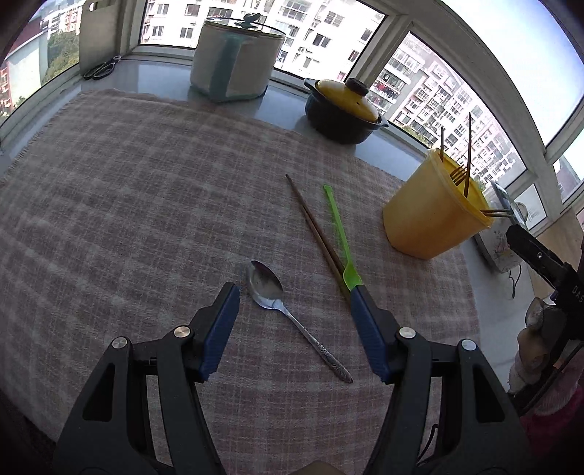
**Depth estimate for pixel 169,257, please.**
Around 19.3 cm

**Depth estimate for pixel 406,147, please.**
Around 60.1 cm

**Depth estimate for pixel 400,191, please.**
Around 31.6 cm

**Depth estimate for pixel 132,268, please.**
Around 17.1 cm

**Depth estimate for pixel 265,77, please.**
Around 36.9 cm

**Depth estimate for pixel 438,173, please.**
Around 23.0 cm

